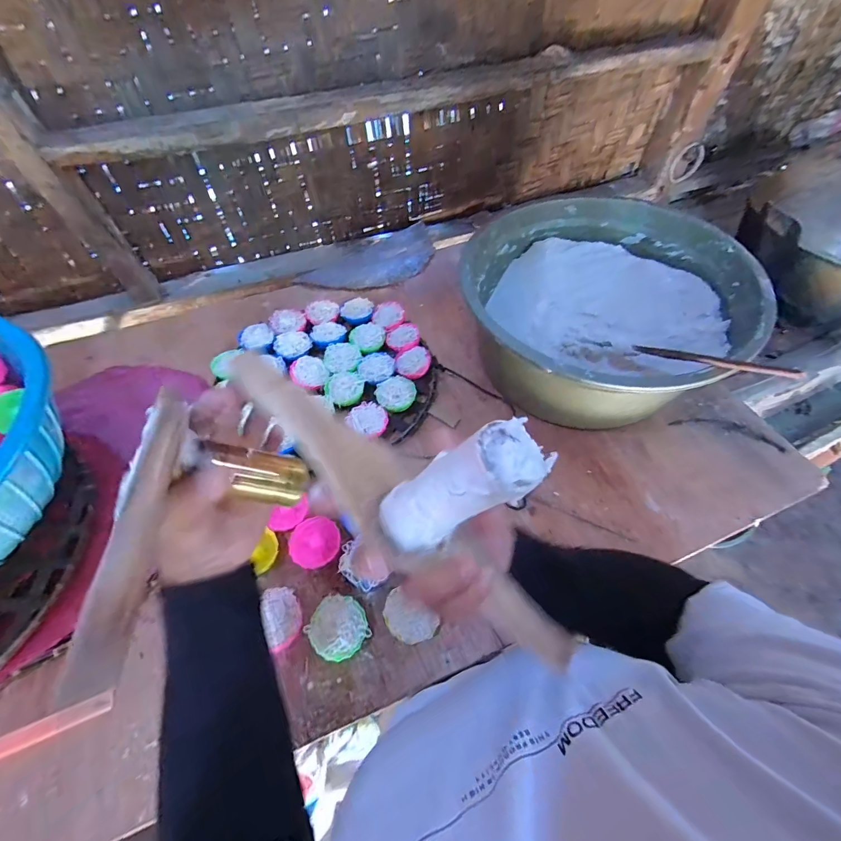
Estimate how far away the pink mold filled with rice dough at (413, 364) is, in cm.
63.6
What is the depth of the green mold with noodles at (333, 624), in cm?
42.5
